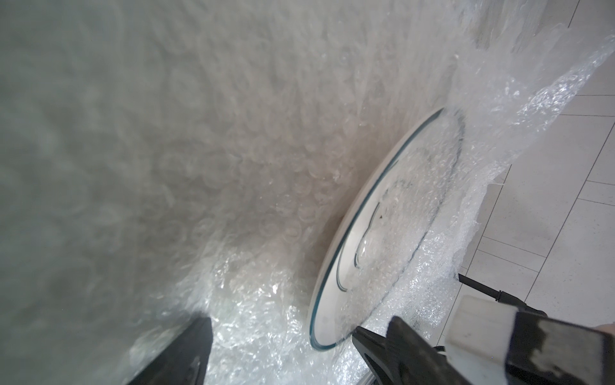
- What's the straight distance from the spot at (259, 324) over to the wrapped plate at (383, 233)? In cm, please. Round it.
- 11 cm
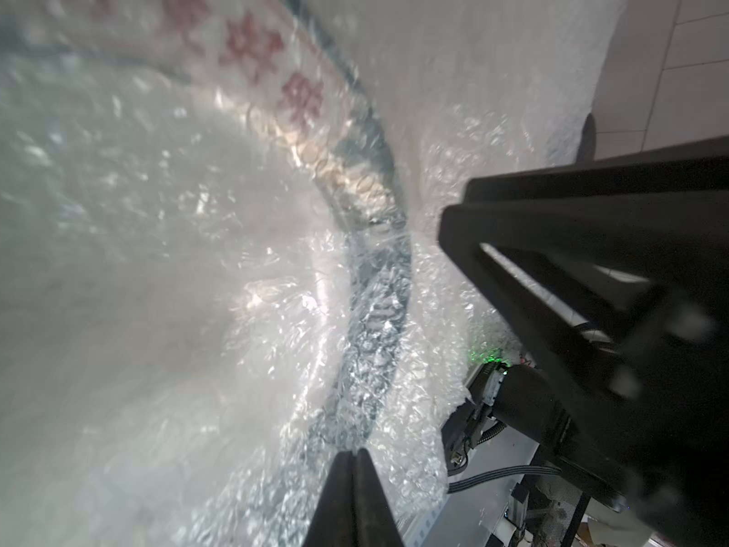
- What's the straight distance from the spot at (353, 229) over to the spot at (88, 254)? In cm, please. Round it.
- 8 cm
